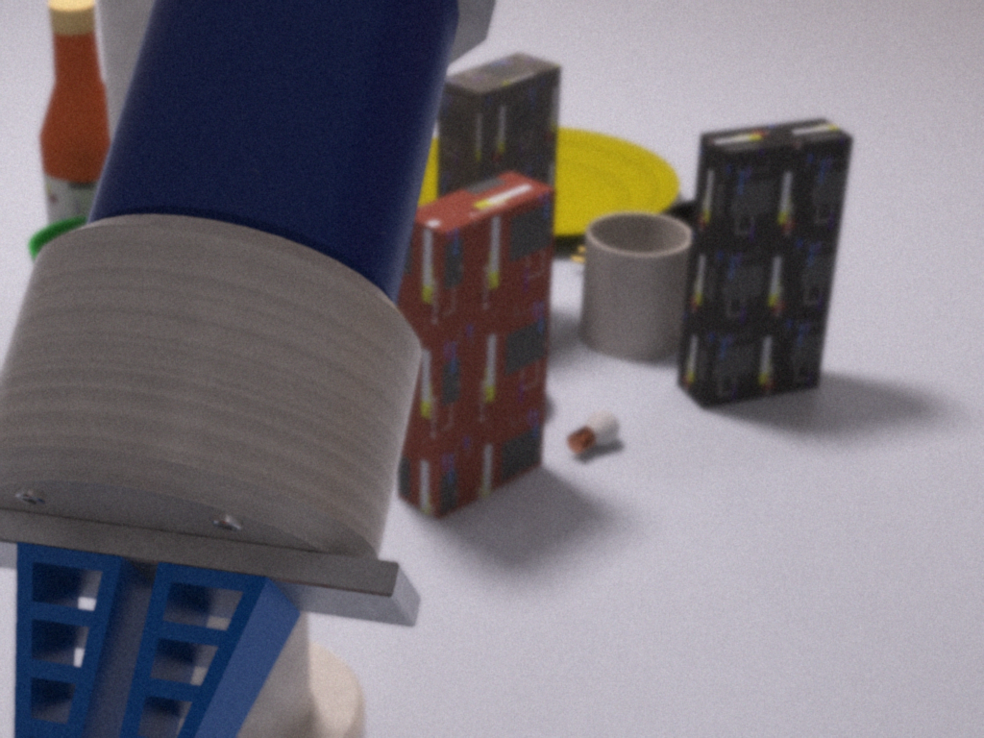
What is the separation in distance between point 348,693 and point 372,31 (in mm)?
563

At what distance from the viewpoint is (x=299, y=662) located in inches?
30.92

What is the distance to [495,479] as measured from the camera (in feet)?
3.429

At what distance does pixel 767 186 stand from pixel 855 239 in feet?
1.128

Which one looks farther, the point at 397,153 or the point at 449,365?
the point at 449,365

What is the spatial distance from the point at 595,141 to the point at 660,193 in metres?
0.123

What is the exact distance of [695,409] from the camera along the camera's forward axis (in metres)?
1.145

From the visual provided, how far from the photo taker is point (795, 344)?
115.0 centimetres

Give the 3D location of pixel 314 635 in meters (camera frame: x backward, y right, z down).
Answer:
(-0.918, -0.096, 0.144)

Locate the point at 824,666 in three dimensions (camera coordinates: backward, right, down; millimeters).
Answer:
(-908, 177, 159)

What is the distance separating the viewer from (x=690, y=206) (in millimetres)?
1366

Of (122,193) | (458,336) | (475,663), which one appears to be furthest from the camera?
(458,336)

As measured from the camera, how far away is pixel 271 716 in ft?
2.564

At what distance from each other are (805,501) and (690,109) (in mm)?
699

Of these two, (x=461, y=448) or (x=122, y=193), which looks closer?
(x=122, y=193)

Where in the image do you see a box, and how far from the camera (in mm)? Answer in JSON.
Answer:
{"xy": [762, 259], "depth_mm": 1105}

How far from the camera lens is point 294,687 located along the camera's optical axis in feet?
2.579

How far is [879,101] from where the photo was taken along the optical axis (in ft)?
5.576
